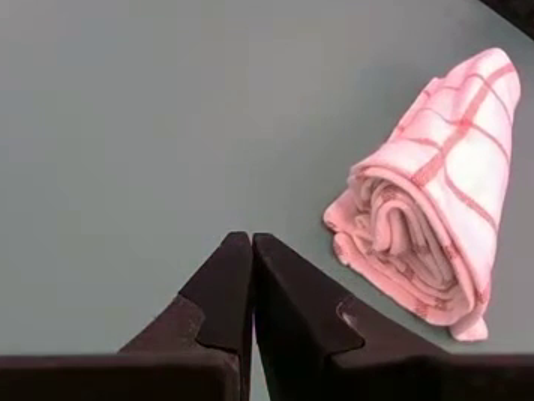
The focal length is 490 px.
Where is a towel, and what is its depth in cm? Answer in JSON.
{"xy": [413, 220], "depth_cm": 22.9}
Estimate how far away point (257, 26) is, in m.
0.37
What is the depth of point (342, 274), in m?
0.24
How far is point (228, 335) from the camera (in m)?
0.06
